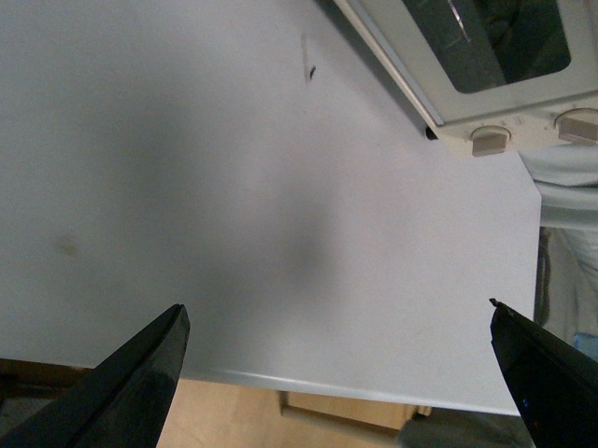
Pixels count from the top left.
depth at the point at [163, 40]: 20 centimeters
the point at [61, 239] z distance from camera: 17 centimeters
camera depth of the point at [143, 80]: 20 centimeters
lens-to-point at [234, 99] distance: 24 centimeters
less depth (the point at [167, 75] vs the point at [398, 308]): the point at [167, 75]
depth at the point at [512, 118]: 32 centimeters
